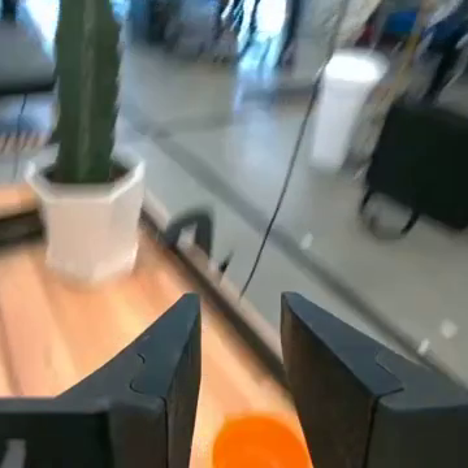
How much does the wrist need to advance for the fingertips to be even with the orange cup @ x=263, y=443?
19.4 cm.
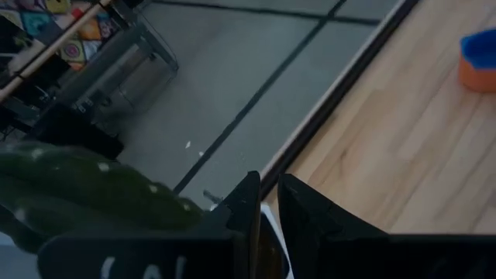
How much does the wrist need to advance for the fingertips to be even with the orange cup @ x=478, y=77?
27.2 cm.
